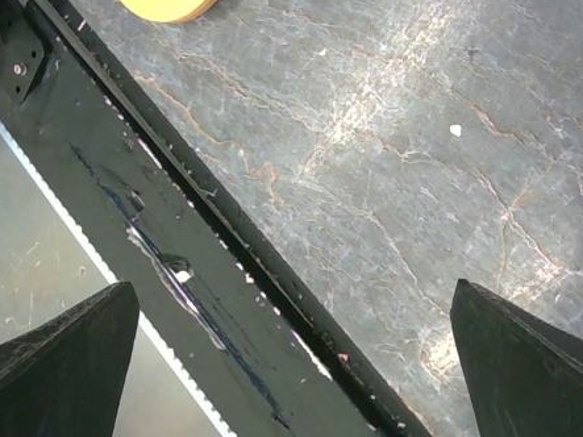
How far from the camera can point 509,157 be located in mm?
315

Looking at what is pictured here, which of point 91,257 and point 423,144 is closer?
point 423,144

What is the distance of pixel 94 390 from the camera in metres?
0.119

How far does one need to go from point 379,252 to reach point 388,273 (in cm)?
1.5

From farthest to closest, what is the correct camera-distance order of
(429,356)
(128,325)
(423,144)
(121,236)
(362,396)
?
(121,236) → (362,396) → (429,356) → (423,144) → (128,325)

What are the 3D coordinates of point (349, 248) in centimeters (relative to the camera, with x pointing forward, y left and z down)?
(37.9, -3.9, 2.0)

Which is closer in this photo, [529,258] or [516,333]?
[516,333]

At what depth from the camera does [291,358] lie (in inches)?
16.58

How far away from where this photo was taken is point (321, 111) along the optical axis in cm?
37.1

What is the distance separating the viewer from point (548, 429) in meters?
0.092

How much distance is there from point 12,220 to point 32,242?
0.035 metres

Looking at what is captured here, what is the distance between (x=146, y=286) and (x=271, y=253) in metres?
0.125

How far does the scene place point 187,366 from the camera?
0.475m

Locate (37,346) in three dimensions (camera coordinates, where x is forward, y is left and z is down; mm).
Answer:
(99, 44, 23)

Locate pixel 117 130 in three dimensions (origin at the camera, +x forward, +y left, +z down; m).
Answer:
(0.469, 0.142, -0.072)

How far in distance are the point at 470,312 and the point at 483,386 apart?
0.69 inches

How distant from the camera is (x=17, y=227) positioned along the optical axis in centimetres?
56.5

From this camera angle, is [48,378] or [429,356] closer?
[48,378]

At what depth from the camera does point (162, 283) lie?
472 mm

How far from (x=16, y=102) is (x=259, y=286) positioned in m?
0.293

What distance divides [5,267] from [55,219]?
0.358ft

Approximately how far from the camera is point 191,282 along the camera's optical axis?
1.505ft

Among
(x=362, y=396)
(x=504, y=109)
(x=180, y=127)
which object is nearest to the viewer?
(x=504, y=109)
